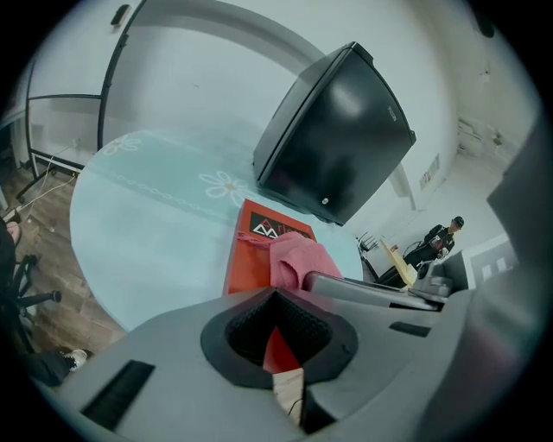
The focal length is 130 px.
Work out how far point column 317, row 260 is from the camera's viewpoint. Roughly is fine.
124 millimetres or so.
How far back from the lens is point column 372, row 190? Roughly is fine.
It's about 406 millimetres away.
Point column 248, row 266 and point column 348, row 187: which is further from the camera?
I'd go with point column 348, row 187.
